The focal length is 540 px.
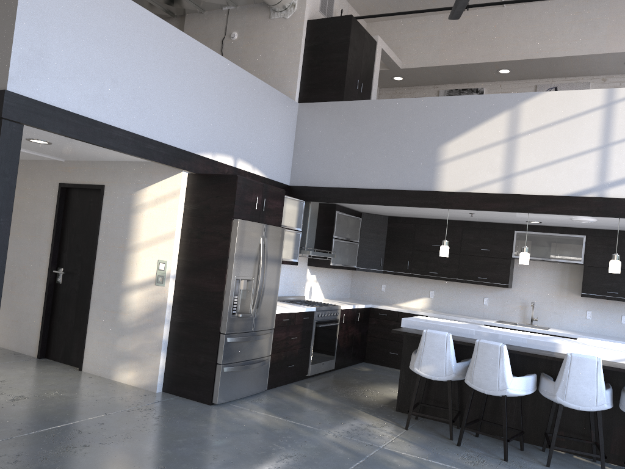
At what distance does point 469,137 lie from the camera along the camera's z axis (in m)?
6.05

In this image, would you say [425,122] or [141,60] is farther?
[425,122]

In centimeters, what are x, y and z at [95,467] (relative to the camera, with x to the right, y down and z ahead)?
(-138, 143, 344)

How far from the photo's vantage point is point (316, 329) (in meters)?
6.70

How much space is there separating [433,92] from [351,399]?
18.2ft

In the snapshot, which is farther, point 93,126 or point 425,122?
point 425,122

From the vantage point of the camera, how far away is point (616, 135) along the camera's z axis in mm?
5361

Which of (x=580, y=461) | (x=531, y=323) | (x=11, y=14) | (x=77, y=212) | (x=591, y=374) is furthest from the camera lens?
(x=531, y=323)

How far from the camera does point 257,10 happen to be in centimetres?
757

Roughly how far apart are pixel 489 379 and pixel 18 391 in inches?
163

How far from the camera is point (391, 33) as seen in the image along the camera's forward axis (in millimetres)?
8666

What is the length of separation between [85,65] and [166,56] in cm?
92

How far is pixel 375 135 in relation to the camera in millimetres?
6593

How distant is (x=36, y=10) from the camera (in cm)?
390

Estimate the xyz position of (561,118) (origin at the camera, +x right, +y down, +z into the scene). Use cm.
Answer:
(258, -129, 561)

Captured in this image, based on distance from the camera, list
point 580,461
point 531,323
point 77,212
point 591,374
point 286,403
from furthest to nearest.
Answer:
point 531,323 → point 77,212 → point 286,403 → point 580,461 → point 591,374

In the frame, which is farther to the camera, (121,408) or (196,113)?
(196,113)

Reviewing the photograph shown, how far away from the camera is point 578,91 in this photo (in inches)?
219

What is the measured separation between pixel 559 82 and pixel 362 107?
3.54 m

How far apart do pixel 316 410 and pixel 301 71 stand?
14.4 ft

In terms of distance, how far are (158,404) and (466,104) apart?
178 inches

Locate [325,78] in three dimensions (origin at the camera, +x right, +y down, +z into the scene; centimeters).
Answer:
(16, -214, 705)

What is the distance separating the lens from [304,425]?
15.7 feet
